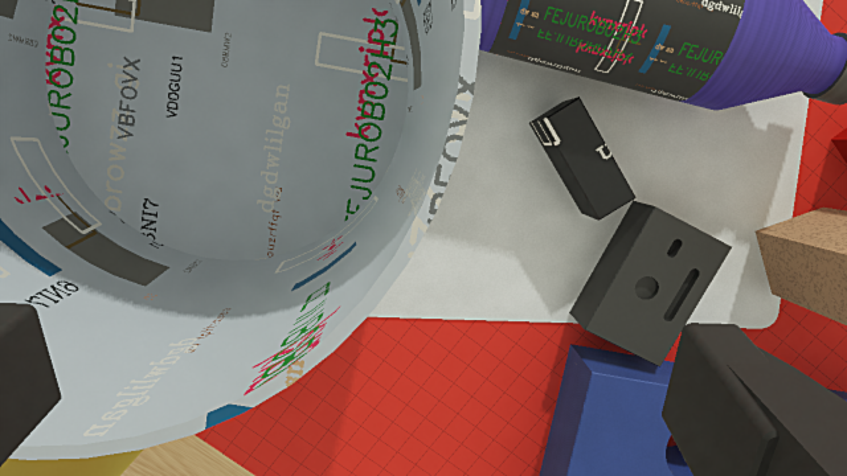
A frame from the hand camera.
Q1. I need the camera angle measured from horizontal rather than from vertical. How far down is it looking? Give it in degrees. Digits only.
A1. 81

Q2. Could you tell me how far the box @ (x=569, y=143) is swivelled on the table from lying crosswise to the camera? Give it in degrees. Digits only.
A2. 58

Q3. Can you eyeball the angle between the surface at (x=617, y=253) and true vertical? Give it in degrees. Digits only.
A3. 0

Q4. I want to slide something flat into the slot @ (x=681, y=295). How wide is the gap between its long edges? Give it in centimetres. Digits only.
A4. 0.5

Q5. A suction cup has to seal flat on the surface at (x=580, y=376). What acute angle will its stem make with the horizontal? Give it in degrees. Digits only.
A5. 0

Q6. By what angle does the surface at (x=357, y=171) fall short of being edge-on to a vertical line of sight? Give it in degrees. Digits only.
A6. 90

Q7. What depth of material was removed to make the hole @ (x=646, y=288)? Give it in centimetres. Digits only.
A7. 0.3

